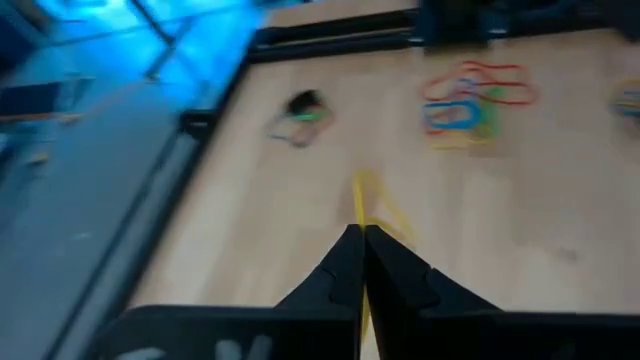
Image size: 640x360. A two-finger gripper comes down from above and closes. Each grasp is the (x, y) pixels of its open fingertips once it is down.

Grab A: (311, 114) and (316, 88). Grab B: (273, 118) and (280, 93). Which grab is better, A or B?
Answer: A

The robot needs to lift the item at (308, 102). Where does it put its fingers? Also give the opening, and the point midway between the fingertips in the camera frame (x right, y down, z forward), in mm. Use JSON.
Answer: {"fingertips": [[300, 89], [314, 116]], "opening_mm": 71, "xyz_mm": [-24, -123, 493]}

